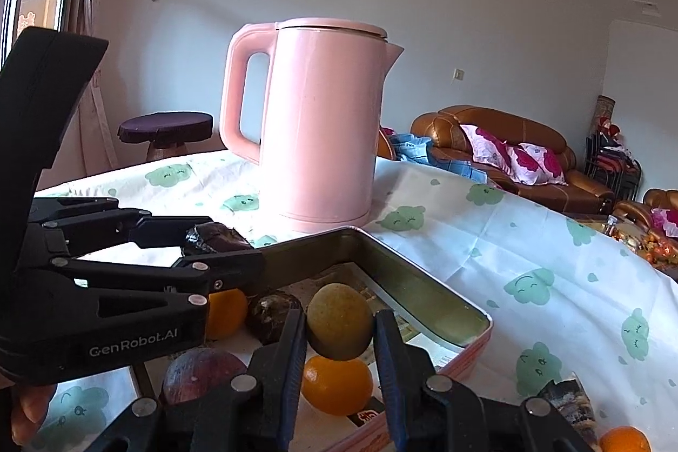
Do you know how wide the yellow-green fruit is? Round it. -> About 2 centimetres
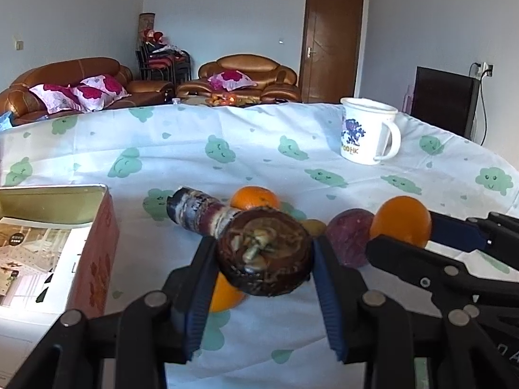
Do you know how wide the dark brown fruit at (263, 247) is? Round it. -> About 4 centimetres
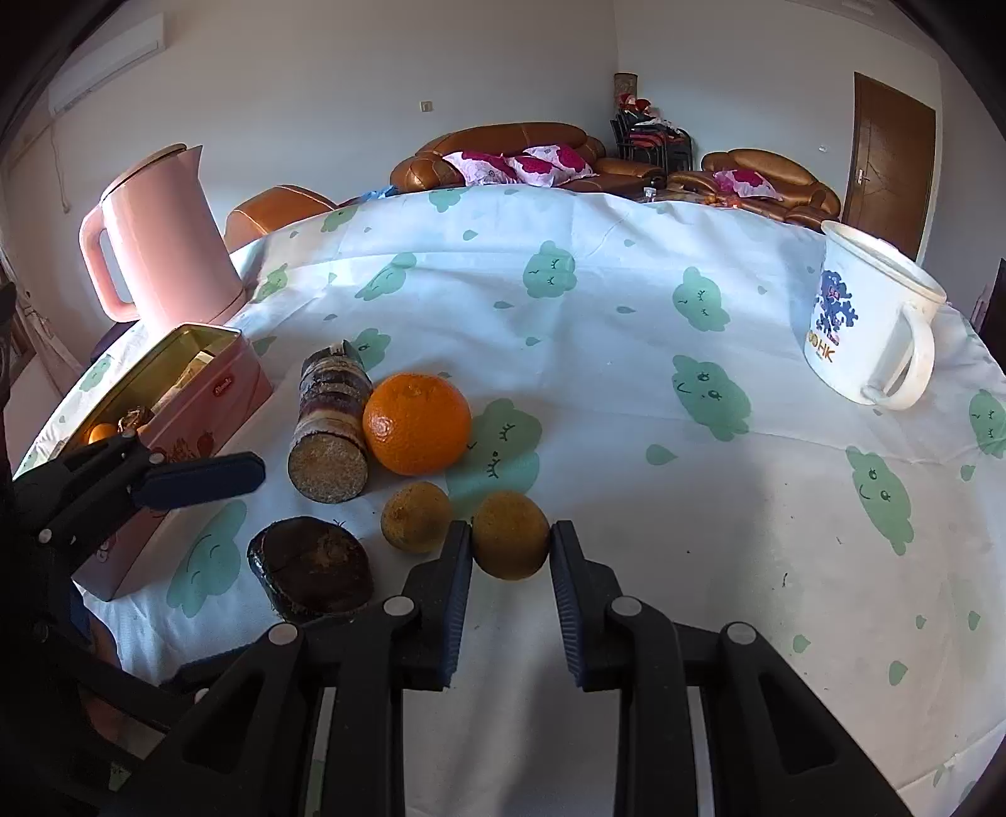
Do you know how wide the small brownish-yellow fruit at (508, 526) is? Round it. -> About 2 centimetres
